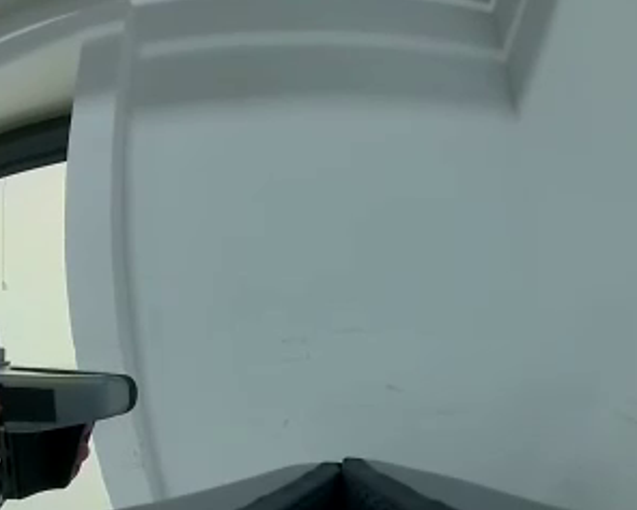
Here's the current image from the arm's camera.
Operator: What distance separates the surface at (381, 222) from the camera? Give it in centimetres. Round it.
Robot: 67
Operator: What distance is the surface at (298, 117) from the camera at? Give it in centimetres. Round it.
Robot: 68
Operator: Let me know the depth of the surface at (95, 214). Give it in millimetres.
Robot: 587
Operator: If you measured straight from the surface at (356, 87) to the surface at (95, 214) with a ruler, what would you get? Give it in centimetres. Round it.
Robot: 60
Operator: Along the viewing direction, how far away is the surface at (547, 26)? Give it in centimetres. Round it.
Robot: 57
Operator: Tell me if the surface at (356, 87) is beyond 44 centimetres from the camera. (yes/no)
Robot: Yes.
